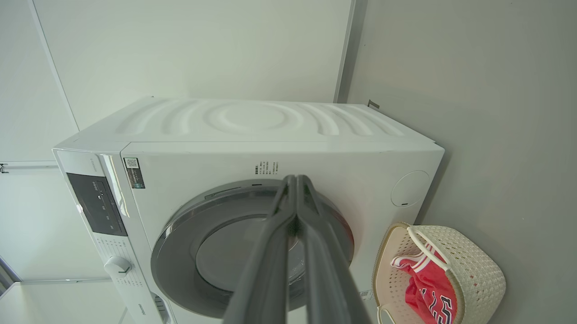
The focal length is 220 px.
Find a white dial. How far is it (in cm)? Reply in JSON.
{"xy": [117, 266], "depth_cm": 49.2}
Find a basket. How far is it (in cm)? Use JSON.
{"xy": [473, 273], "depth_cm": 37.8}
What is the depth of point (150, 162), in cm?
39.8
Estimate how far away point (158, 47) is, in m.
0.81
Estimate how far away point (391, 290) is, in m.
0.58
